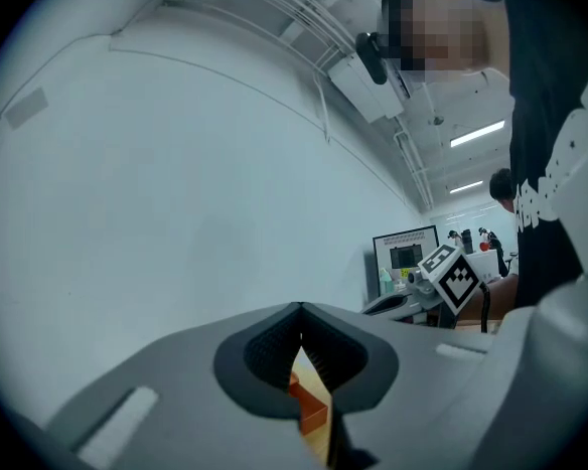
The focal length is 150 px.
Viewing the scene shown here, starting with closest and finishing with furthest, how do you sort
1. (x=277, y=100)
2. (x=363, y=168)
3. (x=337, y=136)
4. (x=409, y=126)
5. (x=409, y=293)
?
(x=409, y=293), (x=277, y=100), (x=337, y=136), (x=363, y=168), (x=409, y=126)

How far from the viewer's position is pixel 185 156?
0.45 meters

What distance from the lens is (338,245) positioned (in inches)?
35.55

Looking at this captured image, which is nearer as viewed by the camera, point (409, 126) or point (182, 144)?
point (182, 144)

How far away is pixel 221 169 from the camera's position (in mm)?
535

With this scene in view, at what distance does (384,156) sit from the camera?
235.4 centimetres

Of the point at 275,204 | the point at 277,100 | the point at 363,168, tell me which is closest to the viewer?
the point at 275,204

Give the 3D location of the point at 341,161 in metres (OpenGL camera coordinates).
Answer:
(0.401, 0.619, -1.165)

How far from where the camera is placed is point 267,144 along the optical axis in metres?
0.70

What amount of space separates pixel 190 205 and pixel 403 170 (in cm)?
451.8

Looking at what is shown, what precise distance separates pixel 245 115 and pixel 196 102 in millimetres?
249

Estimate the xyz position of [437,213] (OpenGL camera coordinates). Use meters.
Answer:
(5.245, 0.722, -4.272)

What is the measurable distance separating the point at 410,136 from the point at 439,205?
4292 mm

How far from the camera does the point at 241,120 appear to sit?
0.62 meters

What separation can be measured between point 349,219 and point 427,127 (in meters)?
3.35

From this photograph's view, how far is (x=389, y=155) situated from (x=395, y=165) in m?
0.33

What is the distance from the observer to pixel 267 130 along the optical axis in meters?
0.72

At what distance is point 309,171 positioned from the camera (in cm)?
86.7

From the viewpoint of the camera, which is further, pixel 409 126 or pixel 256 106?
pixel 409 126

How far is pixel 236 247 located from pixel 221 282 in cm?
13.2

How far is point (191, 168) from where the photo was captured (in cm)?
46.6

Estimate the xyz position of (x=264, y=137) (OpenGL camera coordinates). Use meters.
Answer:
(-0.157, 0.504, -0.695)

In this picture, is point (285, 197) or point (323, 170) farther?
point (323, 170)
